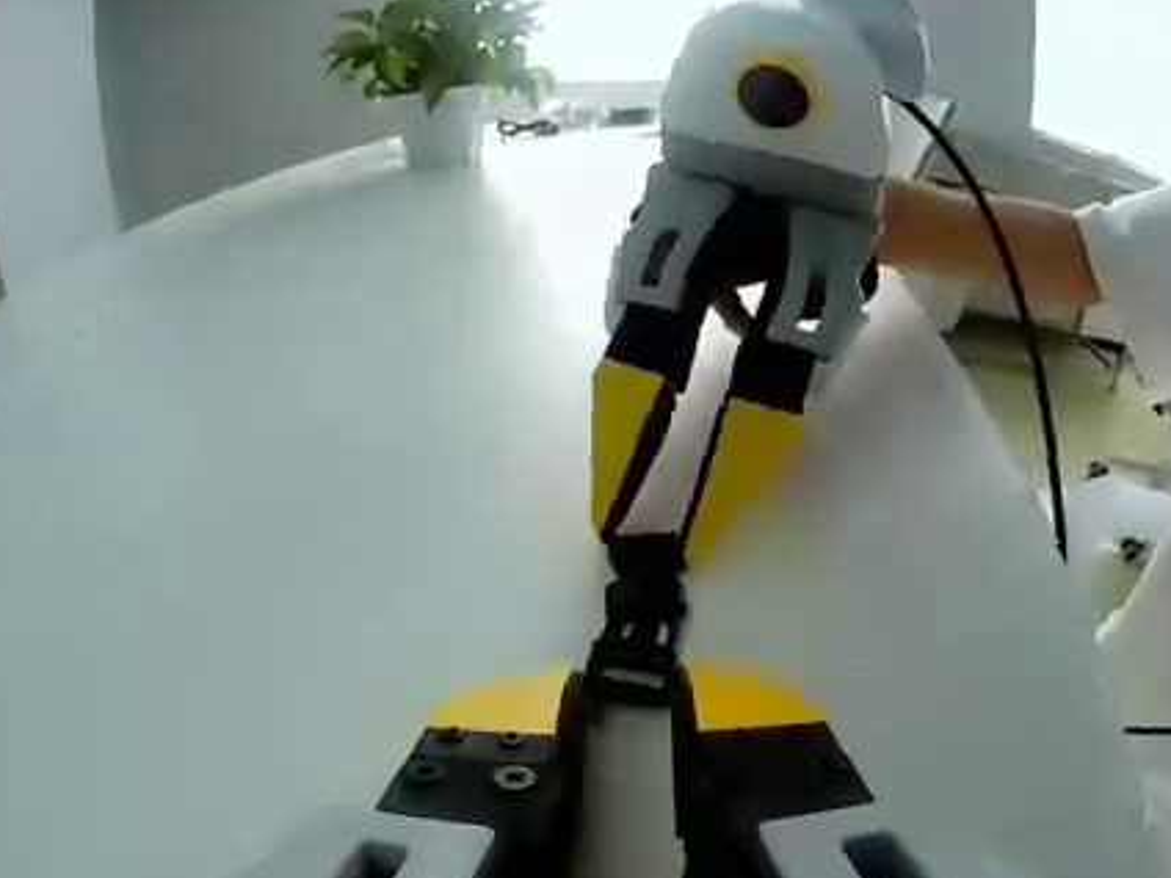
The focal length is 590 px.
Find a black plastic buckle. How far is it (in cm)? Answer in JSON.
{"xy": [633, 658], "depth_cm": 11.9}
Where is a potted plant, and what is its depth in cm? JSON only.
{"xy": [446, 42], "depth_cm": 73.3}
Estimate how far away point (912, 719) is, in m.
0.107
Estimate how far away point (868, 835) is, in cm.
5.1
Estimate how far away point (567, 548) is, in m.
0.161
